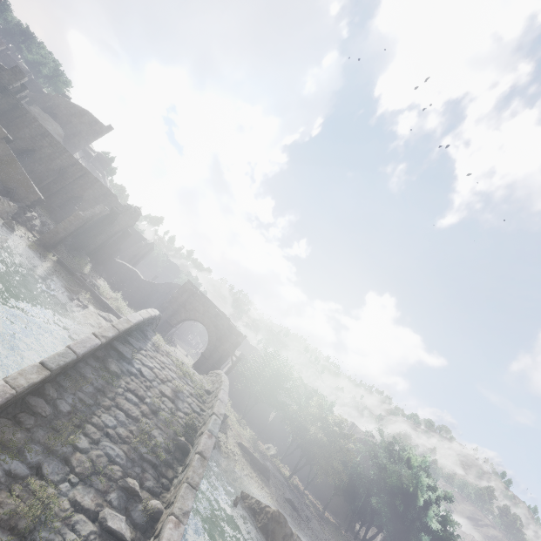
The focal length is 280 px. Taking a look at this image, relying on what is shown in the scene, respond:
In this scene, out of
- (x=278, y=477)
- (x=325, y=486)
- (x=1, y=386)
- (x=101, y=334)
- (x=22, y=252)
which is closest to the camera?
(x=1, y=386)

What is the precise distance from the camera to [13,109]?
3367 centimetres

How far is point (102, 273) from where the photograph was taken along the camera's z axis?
31957 mm

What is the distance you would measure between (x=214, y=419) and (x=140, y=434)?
1.97 meters

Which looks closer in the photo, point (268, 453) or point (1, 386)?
point (1, 386)

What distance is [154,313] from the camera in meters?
10.3

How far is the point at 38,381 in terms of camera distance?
5.08 metres

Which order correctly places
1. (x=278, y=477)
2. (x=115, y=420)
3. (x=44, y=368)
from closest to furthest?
(x=44, y=368), (x=115, y=420), (x=278, y=477)

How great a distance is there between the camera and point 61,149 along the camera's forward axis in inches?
1361

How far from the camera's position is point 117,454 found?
5.75m

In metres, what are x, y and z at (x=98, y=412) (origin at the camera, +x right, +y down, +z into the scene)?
(-3.77, 3.11, 6.10)

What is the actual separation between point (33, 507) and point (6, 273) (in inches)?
715

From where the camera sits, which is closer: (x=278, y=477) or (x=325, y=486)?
(x=278, y=477)

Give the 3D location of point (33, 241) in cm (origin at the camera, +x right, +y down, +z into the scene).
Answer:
(-1845, -221, 2189)

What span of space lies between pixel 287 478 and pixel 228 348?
16.1 m

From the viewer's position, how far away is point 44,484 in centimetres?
452

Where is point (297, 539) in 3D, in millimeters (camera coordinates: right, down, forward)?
(1379, 13905, 14288)

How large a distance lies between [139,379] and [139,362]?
0.63m

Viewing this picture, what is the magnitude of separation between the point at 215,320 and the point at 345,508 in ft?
132

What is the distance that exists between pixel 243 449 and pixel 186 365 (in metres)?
16.7

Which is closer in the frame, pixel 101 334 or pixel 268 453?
pixel 101 334

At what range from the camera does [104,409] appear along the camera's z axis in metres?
6.25

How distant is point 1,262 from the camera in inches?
681
